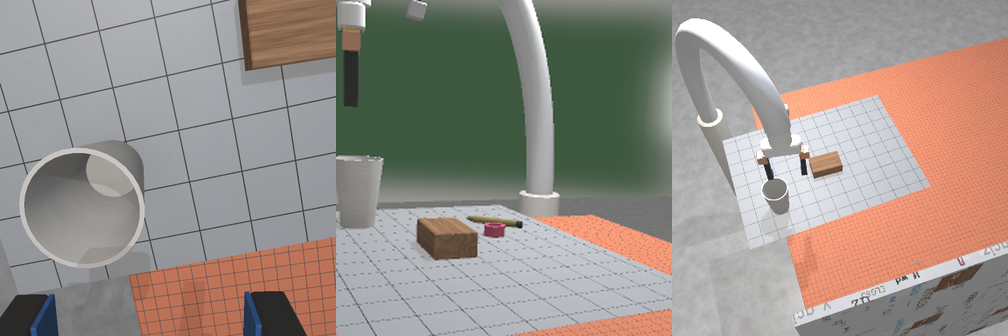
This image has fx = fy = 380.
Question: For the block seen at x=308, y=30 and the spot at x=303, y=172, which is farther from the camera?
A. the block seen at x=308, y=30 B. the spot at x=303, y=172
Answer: B

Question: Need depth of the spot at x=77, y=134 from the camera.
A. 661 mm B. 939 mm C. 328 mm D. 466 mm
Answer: C

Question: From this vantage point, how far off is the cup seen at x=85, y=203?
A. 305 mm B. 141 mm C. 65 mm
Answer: A

